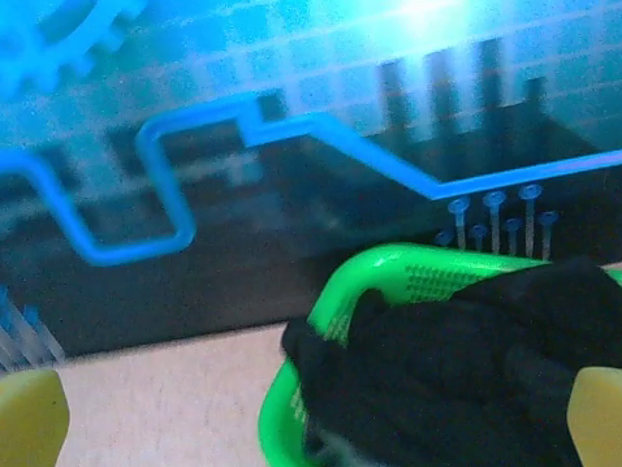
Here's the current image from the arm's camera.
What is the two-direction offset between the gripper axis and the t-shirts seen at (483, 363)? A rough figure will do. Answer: Right: 15 centimetres and down: 24 centimetres.
